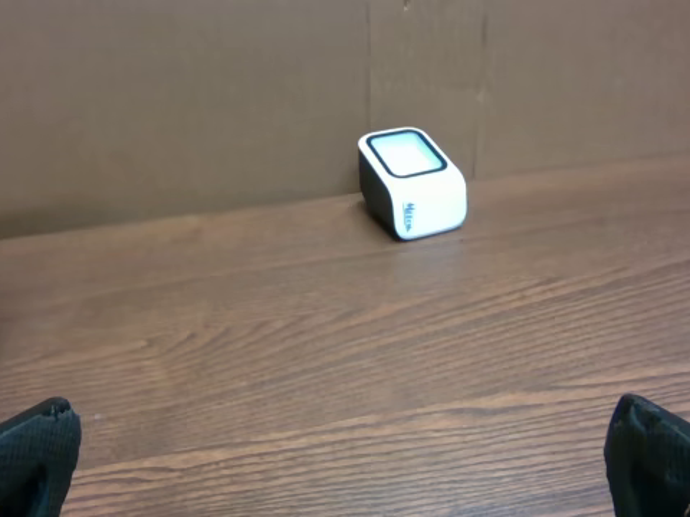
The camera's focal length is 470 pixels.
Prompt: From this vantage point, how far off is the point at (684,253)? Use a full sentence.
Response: Relative to the camera, the point at (684,253) sits at a depth of 46.1 centimetres.

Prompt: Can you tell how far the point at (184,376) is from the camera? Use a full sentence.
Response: The image puts the point at (184,376) at a depth of 34.4 centimetres.

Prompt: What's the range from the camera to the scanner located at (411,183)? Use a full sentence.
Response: From the viewpoint of this photo, the scanner located at (411,183) is 49.1 centimetres away.

